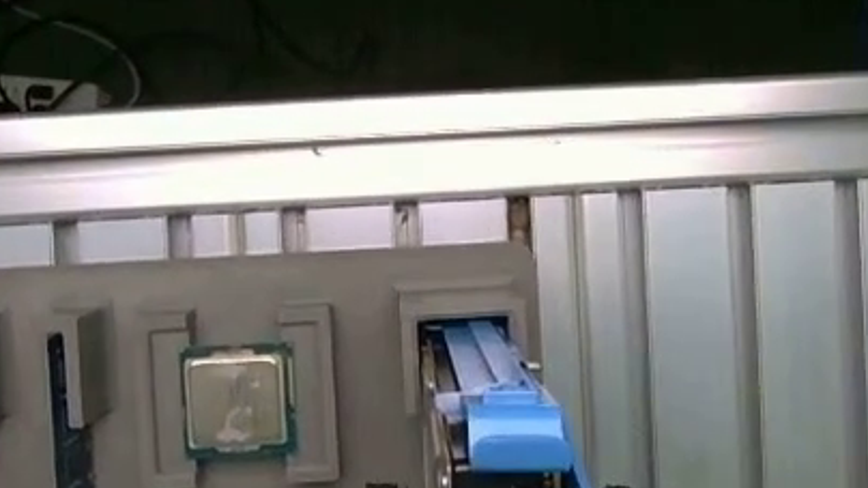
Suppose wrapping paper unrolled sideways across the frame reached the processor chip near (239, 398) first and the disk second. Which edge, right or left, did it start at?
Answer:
Left
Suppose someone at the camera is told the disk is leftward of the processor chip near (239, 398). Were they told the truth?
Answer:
No
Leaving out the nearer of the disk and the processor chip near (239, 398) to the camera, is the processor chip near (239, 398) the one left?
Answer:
Yes
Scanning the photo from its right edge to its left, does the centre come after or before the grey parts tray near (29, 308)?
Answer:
Before
